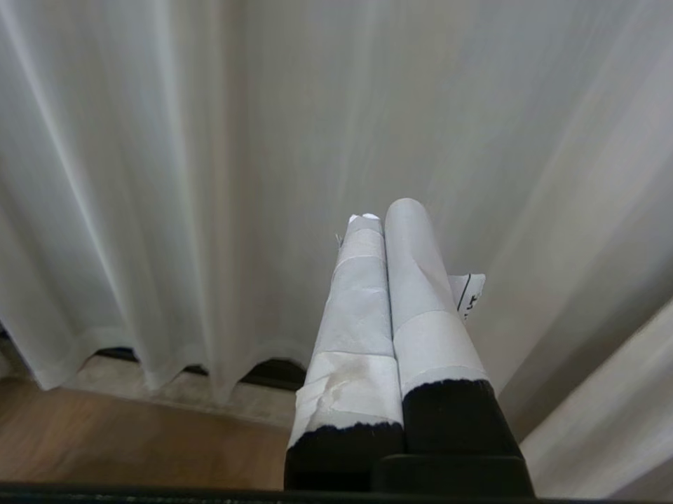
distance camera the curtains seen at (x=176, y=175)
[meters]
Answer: 0.593
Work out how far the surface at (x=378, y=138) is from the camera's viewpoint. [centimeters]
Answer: 57.4
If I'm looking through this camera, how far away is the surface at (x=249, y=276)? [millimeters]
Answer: 766
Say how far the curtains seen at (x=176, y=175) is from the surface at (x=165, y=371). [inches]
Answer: 20.6
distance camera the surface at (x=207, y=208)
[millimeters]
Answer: 589
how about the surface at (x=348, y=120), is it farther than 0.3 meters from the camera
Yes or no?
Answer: Yes
